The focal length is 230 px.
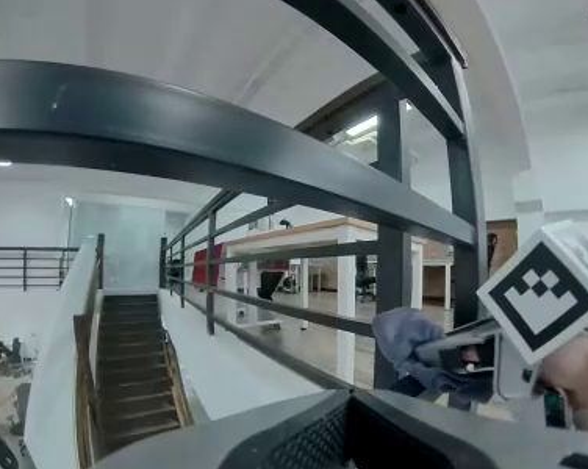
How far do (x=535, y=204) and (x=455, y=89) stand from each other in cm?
404.2

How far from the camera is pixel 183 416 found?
2.931 metres

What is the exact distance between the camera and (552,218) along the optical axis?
232.2cm

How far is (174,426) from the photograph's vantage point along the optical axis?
279.0cm

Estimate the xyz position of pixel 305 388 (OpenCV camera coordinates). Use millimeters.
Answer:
(23, 576, 781)

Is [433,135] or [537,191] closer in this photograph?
[537,191]

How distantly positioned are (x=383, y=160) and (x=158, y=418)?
4351mm

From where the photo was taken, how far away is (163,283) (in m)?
5.483

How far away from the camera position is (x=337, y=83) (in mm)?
3613

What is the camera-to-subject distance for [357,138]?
4.064 m

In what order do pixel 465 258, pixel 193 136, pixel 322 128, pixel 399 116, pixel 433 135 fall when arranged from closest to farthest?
pixel 193 136 < pixel 465 258 < pixel 399 116 < pixel 322 128 < pixel 433 135

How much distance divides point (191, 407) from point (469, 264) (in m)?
3.588

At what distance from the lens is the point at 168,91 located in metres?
0.208

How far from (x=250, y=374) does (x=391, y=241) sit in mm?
870

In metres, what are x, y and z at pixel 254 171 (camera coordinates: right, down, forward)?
(-0.029, -0.046, 0.176)

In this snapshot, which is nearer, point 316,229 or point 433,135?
point 316,229

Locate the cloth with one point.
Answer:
[404,333]

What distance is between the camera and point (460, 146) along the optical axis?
33.1 centimetres
